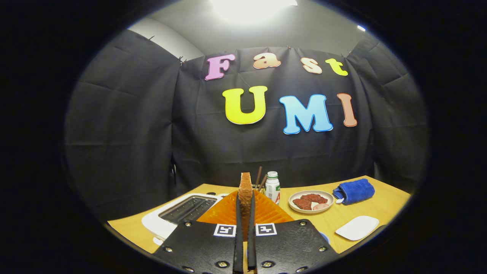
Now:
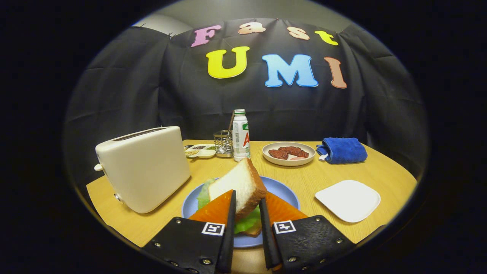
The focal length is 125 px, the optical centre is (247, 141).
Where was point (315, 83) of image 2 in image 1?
[330, 127]
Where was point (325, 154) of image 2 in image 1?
[342, 198]
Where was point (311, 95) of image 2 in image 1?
[326, 139]
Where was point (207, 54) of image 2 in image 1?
[224, 93]
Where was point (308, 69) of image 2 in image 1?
[323, 112]
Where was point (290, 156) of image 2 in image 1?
[312, 203]
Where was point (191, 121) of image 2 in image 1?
[210, 168]
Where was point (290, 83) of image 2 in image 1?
[307, 129]
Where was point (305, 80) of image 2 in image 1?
[321, 124]
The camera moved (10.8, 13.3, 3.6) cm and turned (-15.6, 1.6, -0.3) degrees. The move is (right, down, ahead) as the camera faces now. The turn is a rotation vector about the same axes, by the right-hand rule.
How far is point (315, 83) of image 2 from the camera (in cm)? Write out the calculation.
Same point in image 1: (330, 127)
Lens distortion: too large to triangulate
Estimated depth ≈ 67.3 cm
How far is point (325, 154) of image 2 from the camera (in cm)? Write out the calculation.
Same point in image 1: (342, 198)
Lens distortion: too large to triangulate
Estimated depth ≈ 41.7 cm
